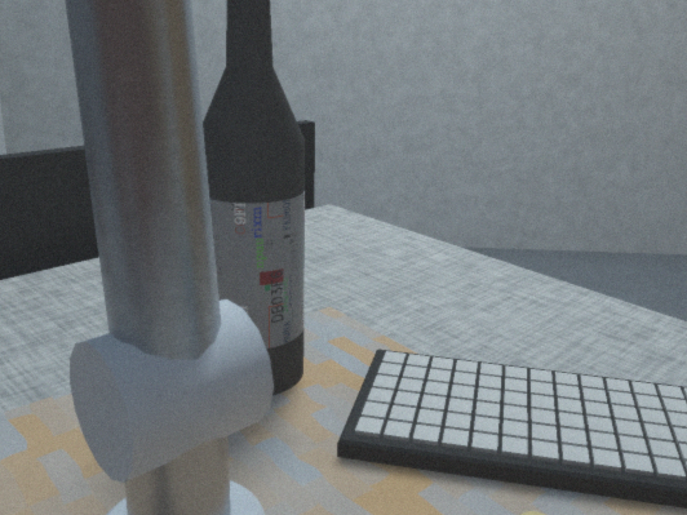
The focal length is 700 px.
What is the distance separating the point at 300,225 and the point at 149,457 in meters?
0.239

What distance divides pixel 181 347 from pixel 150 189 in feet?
0.226

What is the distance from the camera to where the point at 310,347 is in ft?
1.982

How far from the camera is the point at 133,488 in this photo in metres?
0.329

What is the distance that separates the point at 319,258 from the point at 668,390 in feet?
1.355

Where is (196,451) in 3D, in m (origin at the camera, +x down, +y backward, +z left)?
(0.086, -0.321, 0.065)

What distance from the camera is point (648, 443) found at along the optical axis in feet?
1.484

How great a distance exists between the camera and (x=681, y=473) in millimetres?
421

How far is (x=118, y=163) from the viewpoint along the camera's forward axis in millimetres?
280

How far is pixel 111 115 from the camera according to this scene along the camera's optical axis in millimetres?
275

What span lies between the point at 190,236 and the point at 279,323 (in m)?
0.227

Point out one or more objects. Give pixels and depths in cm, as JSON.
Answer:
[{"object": "bottle", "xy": [257, 180], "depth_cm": 47.2}, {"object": "keyboard", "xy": [601, 435], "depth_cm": 45.7}]

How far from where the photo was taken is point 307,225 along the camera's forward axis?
92.4cm

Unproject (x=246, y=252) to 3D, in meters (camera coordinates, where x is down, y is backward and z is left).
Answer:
(-0.004, -0.489, 0.067)

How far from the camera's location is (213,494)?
1.103ft
